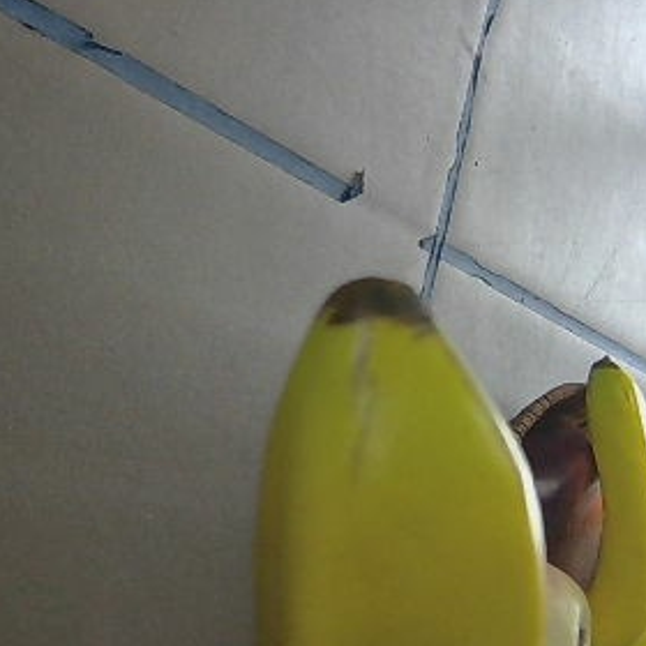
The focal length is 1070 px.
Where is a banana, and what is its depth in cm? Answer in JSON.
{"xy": [397, 517], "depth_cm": 11.8}
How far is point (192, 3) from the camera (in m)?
0.438
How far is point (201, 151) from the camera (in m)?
0.448
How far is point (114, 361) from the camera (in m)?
0.419
